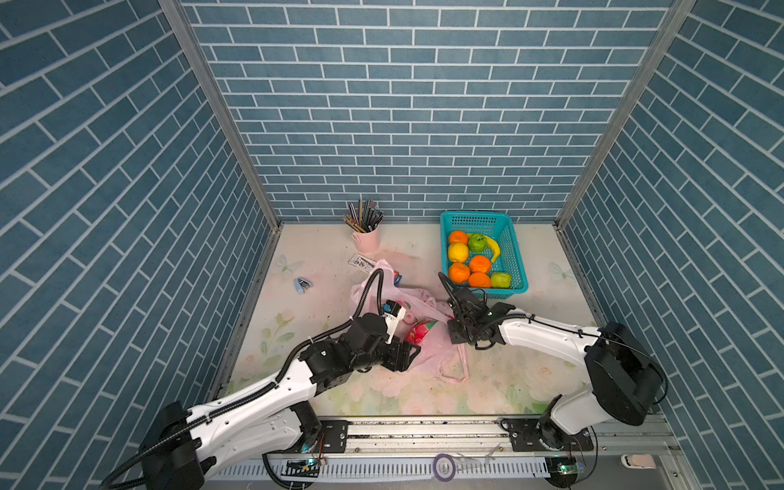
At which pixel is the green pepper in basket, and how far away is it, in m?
(477, 241), 1.097 m
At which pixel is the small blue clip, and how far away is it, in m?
(301, 283), 1.023 m
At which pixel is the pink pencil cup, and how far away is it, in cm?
(366, 243), 108.1 cm
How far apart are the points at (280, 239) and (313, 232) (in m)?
0.126
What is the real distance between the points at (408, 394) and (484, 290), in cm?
35.4
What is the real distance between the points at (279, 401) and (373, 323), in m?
0.204
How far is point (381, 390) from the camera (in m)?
0.824
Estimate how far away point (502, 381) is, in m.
0.844
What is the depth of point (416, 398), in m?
0.818
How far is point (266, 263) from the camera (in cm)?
113.3
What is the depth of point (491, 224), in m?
1.148
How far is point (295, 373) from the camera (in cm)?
51.9
